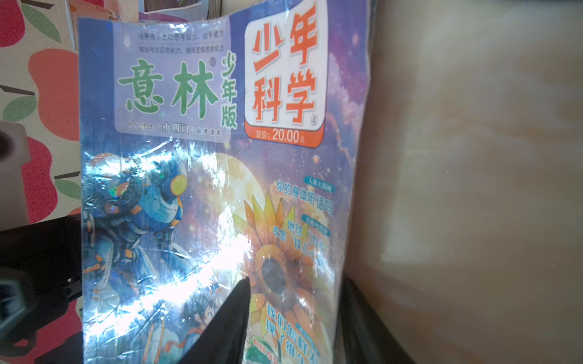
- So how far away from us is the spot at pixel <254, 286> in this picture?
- approximately 11.3 cm
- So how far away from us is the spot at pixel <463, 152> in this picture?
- approximately 6.2 cm
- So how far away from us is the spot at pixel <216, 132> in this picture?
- approximately 11.6 cm
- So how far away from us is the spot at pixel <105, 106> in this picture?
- approximately 12.7 cm
